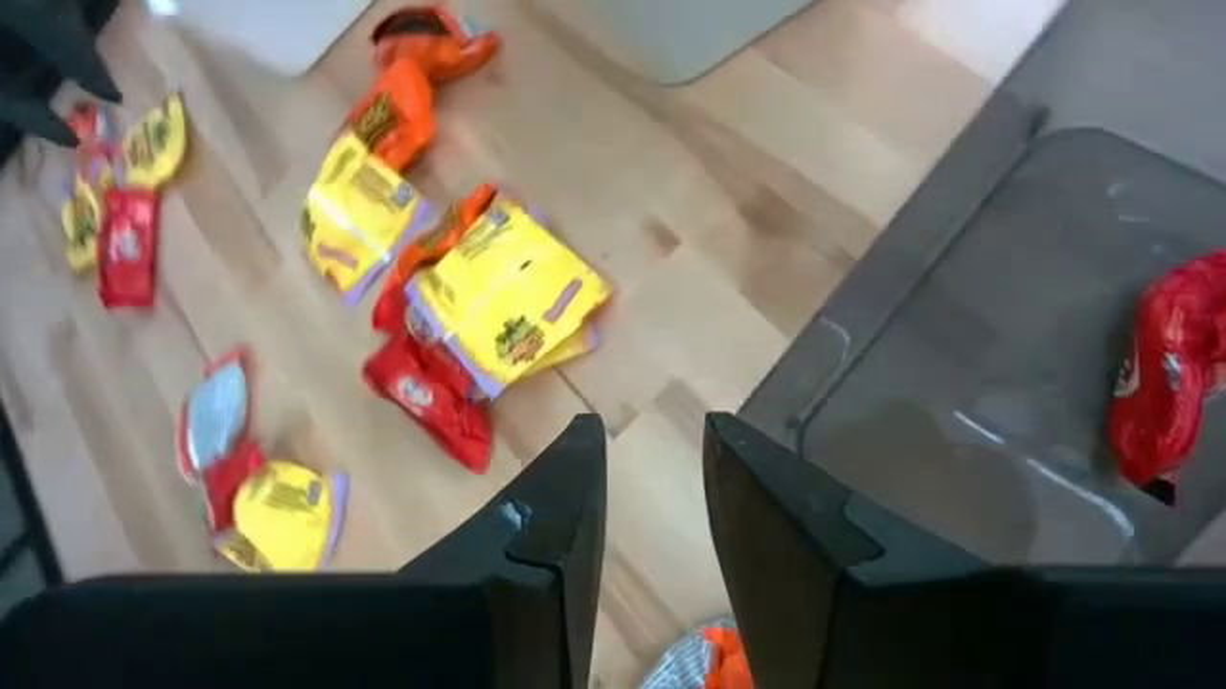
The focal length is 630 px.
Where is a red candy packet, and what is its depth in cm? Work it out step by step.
Location: (129, 226)
Endpoints: (124, 308), (130, 187)
Apparent size = sqrt((130 - 124)**2 + (308 - 187)**2) = 121 px
Physical size ~ 8.8 cm
Distance = focal length * physical size / apparent size = 630 * 8.8 / 121 = 45.8 cm
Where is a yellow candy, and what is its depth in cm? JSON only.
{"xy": [156, 140], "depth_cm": 44.7}
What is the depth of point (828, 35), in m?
0.280
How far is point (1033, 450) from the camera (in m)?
0.227
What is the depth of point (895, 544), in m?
0.065
